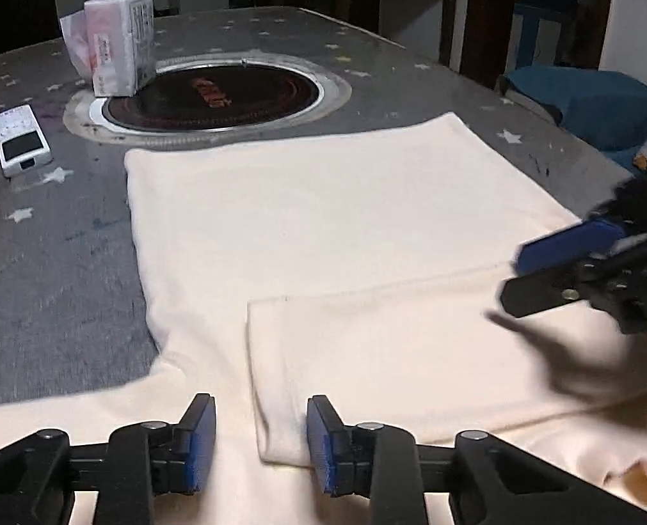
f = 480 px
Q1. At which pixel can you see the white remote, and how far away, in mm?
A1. (22, 142), 353 millimeters

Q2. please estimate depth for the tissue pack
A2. Roughly 445 millimeters from the viewpoint.

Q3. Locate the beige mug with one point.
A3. This image doesn't seem to have a beige mug in it.

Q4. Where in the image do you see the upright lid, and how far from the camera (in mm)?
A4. No upright lid in view, so I can't say.

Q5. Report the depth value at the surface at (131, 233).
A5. Looks like 271 millimeters.

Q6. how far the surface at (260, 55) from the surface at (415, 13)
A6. Close to 2452 millimeters.

